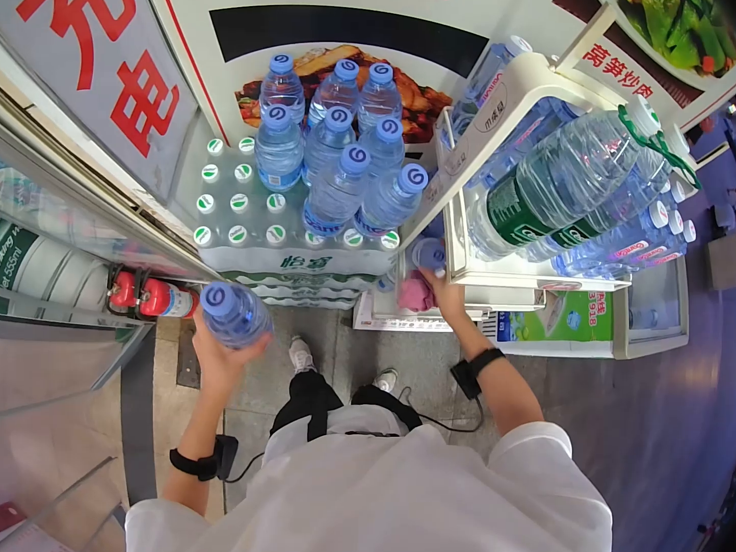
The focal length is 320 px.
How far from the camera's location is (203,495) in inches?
11.88

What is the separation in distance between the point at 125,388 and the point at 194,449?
139.7cm

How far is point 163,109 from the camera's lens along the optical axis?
0.324 m

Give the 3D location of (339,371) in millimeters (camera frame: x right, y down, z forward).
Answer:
(-124, 443, 1415)

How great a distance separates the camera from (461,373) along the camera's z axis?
1.625 feet

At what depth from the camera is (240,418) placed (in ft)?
4.209

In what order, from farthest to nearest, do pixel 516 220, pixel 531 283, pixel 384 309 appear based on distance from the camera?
pixel 384 309, pixel 531 283, pixel 516 220

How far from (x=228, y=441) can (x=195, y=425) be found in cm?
7.8

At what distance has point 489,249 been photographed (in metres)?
0.462

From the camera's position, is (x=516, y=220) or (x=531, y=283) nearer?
(x=516, y=220)

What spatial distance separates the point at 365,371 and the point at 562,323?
0.905 meters

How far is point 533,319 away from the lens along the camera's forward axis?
104.3 centimetres

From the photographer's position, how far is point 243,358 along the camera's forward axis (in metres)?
0.345

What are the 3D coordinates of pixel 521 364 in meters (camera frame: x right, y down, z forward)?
(0.906, 0.503, 1.615)

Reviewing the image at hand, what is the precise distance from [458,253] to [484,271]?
4.8cm

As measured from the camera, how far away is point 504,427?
392 mm

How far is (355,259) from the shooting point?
563mm

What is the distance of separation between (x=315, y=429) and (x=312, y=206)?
0.334 m

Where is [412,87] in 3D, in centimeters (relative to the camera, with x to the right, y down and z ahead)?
(8.0, -29.2, 42.5)

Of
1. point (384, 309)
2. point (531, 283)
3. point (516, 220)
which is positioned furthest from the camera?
point (384, 309)

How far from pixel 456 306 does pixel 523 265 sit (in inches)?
5.57
